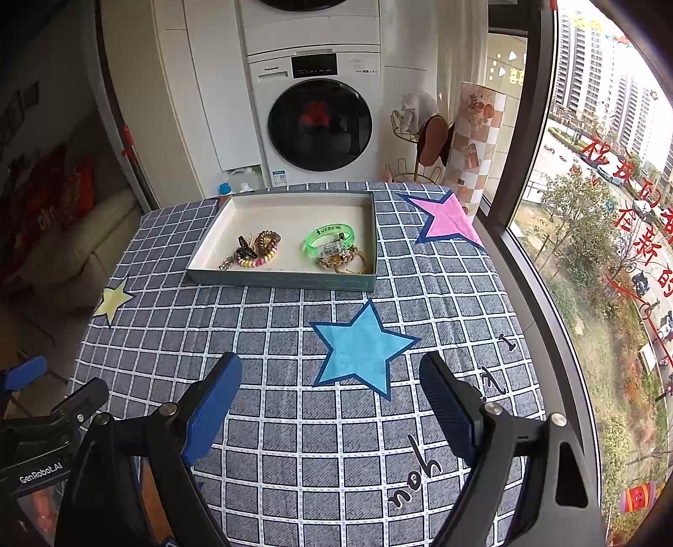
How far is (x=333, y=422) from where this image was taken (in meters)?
0.25

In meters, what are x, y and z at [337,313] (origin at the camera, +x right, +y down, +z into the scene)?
(0.010, 0.034, 0.340)

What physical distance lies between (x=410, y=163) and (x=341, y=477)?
1426mm

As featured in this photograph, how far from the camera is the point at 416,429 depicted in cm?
23.9

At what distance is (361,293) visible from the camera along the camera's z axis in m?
0.36

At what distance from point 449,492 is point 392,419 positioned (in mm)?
114

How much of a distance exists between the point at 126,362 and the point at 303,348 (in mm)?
289

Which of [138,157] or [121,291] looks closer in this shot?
[121,291]

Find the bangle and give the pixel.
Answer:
(332, 236)

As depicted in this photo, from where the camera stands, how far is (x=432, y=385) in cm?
9.3

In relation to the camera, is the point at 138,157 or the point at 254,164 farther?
the point at 254,164

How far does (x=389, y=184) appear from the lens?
53.0 centimetres

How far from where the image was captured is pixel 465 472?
0.20 meters

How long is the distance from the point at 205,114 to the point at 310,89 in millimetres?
538

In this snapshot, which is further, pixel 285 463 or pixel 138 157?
pixel 138 157

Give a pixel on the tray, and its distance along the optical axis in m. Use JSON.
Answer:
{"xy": [282, 280], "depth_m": 0.356}

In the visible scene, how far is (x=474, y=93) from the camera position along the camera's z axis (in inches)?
21.61

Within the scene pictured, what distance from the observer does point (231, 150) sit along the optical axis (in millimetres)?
1155

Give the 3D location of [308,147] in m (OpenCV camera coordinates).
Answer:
(-0.105, -0.687, 1.133)
